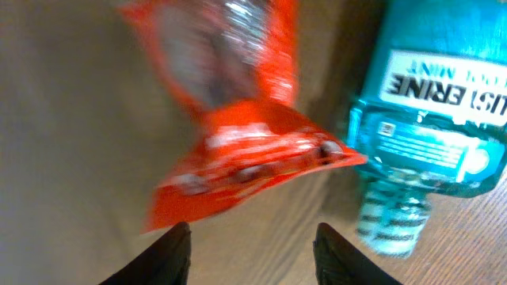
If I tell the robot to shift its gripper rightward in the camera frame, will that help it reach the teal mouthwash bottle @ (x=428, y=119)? Yes.
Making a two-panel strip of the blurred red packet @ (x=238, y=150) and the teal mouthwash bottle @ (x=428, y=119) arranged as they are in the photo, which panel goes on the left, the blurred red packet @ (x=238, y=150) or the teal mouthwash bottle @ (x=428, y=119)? The blurred red packet.
